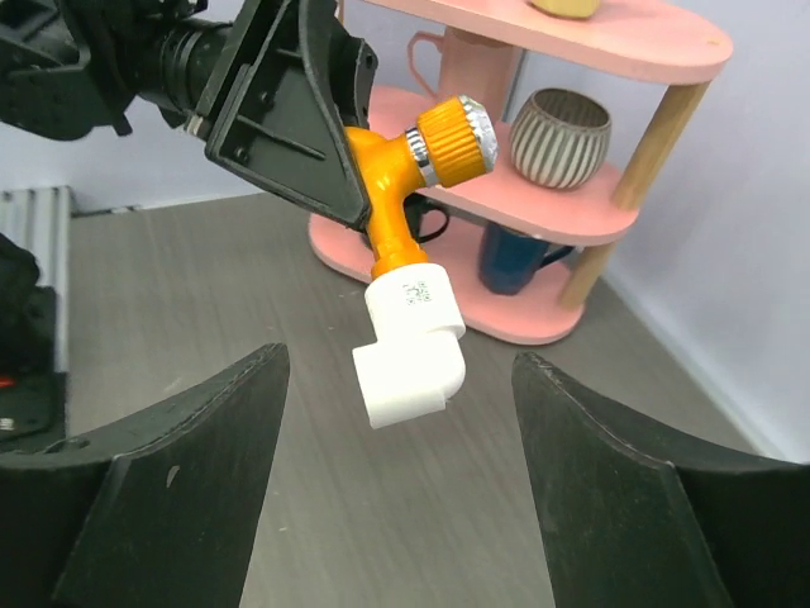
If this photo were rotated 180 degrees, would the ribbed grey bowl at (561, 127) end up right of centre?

no

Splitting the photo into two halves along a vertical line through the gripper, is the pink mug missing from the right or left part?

left

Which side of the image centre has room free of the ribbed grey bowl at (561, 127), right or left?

left

